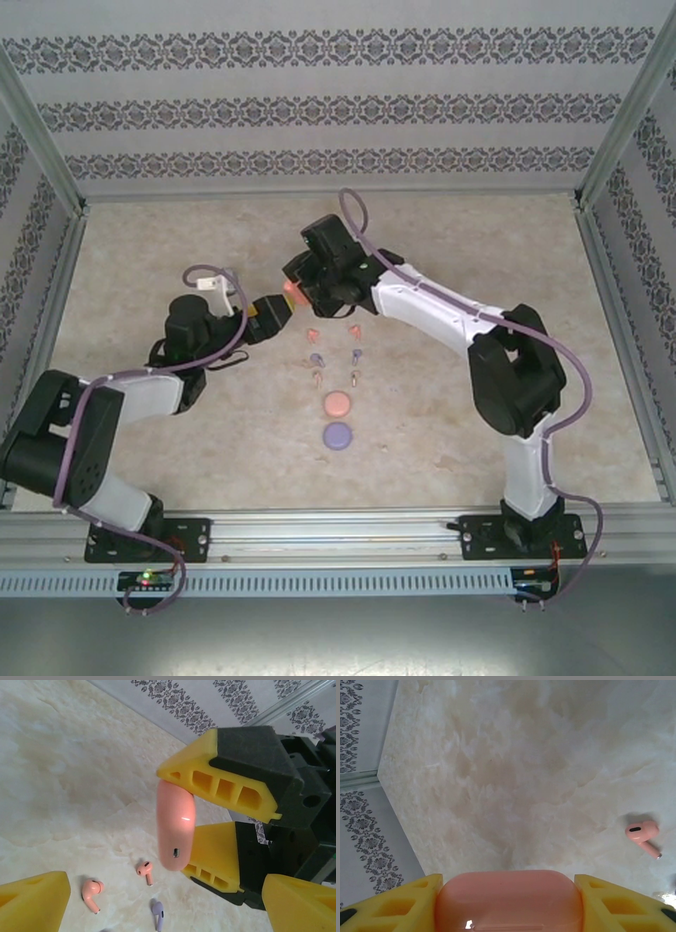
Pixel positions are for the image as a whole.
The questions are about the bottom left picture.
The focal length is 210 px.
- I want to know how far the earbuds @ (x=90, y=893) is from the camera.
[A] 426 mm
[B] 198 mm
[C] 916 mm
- [B] 198 mm
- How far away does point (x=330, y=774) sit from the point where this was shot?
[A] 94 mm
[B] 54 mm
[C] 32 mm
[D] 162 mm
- [A] 94 mm
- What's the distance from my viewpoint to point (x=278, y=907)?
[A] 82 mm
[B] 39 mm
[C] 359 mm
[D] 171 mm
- [A] 82 mm
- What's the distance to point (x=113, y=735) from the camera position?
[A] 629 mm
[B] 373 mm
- [B] 373 mm
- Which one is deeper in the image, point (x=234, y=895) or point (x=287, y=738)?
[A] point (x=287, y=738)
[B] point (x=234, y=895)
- [B] point (x=234, y=895)
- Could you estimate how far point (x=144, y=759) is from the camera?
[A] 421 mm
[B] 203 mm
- [A] 421 mm
